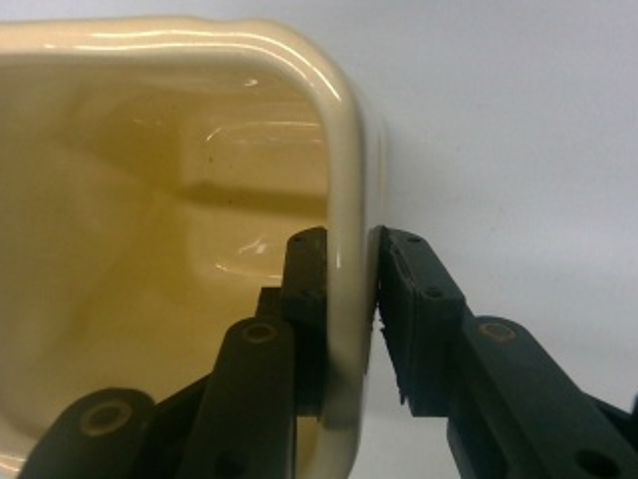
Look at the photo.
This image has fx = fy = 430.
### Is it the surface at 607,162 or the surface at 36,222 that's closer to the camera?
the surface at 36,222

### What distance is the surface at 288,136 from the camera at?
6.5 inches

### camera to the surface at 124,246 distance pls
6.6 inches

